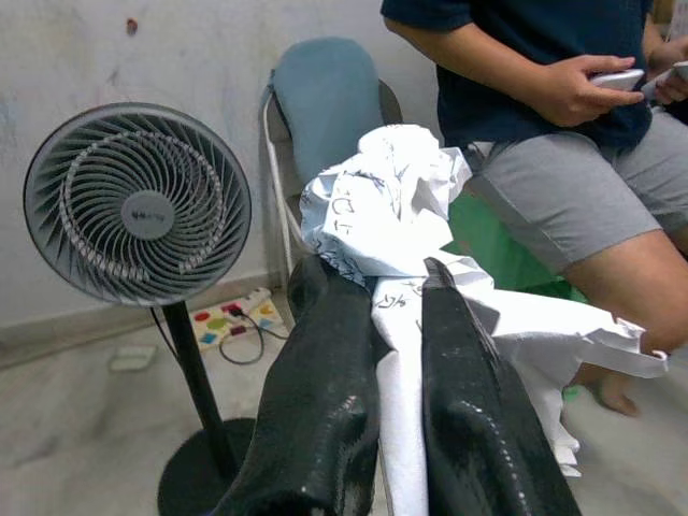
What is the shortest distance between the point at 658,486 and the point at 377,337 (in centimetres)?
111.1

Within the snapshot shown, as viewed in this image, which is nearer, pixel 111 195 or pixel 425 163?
pixel 425 163

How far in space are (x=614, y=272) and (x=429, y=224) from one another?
602 mm

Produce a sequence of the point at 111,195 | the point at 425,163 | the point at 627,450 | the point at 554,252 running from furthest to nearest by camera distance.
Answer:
the point at 627,450 > the point at 554,252 > the point at 111,195 > the point at 425,163

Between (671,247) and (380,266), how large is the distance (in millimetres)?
687

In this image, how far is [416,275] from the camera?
0.080 metres

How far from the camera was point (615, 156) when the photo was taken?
717 mm

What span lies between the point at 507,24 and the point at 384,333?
745 mm

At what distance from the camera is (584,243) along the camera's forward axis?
61.9 cm

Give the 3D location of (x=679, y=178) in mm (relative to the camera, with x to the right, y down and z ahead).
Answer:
(516, -117, 664)

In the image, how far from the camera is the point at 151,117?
1.701 ft

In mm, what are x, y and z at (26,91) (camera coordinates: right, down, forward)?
(-776, -405, 1083)

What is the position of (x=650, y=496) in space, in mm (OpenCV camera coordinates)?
(607, 470, 861)

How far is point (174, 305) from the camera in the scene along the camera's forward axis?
71.5 centimetres

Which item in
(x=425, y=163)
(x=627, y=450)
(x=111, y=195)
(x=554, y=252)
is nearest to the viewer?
(x=425, y=163)

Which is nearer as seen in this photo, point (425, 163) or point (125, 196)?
point (425, 163)

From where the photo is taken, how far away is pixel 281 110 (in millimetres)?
1194

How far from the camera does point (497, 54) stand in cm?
65.3

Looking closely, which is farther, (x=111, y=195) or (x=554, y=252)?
(x=554, y=252)

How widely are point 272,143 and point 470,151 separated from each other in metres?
0.630

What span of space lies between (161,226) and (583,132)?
64.8 cm

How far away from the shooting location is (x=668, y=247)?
0.600 m

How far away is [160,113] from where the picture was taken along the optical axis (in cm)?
52.0
